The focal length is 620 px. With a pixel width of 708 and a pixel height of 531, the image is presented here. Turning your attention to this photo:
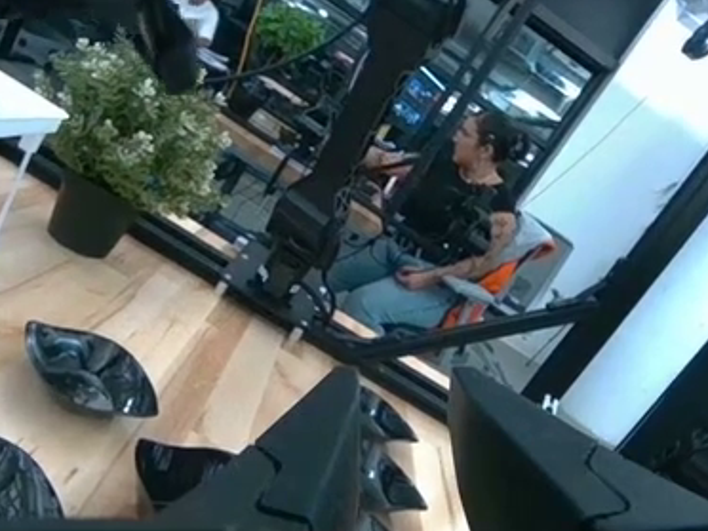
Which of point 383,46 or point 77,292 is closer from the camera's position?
point 77,292

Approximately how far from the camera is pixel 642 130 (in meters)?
3.715

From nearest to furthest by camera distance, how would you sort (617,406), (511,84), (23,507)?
1. (23,507)
2. (617,406)
3. (511,84)

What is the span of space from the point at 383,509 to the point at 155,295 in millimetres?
319

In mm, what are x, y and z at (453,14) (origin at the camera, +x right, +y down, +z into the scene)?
(94, -236, 591)

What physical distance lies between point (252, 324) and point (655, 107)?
12.087 feet

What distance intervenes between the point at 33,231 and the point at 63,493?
1.126 ft

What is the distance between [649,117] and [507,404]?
13.503 ft

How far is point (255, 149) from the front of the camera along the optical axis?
6.585 ft

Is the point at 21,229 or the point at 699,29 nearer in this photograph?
the point at 21,229

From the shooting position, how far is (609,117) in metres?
3.755

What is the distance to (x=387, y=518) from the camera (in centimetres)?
51.5

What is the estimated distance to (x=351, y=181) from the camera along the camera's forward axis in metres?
0.711

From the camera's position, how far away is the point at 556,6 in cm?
386.2

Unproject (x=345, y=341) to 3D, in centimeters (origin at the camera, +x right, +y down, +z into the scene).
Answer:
(-1.1, 9.6, 76.8)

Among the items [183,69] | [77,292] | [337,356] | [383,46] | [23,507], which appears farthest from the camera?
[337,356]

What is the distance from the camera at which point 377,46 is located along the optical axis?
62.1cm

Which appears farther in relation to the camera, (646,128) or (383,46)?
(646,128)

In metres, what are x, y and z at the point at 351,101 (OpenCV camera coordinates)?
(-0.003, -0.172, 0.660)

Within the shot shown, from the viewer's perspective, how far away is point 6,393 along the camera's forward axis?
398mm

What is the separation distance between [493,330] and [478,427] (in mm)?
687

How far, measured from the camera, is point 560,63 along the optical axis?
3.869 metres

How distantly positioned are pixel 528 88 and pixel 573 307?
3.461m
